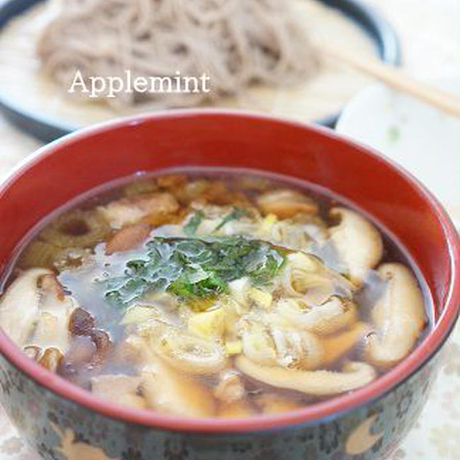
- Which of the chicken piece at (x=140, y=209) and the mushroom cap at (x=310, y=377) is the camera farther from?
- the chicken piece
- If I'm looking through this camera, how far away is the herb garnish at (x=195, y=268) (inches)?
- 15.0 inches
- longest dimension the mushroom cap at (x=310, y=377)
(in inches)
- 1.4 inches
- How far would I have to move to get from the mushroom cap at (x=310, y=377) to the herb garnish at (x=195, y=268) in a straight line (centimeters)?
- 5.3 centimeters
